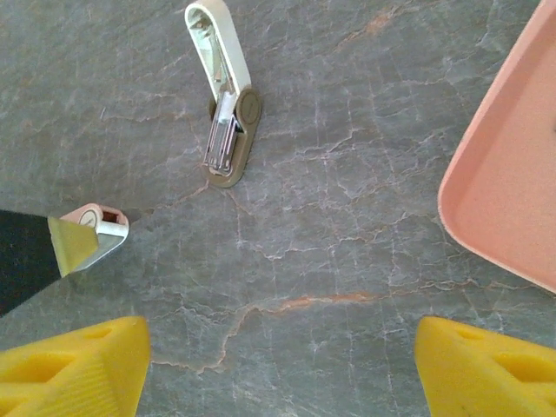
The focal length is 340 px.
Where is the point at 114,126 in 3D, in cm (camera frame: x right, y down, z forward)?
(-15.1, -7.2, 30.4)

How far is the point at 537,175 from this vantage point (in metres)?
0.157

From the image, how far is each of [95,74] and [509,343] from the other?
384 millimetres

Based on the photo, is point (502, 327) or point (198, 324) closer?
point (502, 327)

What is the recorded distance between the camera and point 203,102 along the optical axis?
0.262 m

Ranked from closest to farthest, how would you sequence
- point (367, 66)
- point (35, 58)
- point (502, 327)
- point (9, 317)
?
1. point (502, 327)
2. point (367, 66)
3. point (9, 317)
4. point (35, 58)

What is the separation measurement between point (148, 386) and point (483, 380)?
230mm

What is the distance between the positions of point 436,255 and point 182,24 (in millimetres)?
273

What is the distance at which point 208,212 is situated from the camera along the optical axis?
239 millimetres

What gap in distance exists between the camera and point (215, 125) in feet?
0.740

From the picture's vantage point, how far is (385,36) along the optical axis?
208mm

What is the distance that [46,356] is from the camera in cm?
7.1

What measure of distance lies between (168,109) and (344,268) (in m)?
0.193

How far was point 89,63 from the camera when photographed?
341 mm

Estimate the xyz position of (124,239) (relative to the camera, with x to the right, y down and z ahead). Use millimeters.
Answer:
(-125, 27, 268)

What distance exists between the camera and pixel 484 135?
6.34 inches

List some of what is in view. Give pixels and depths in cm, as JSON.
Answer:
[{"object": "salmon-pink tray", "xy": [512, 174], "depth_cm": 16.2}]

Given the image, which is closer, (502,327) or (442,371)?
(442,371)
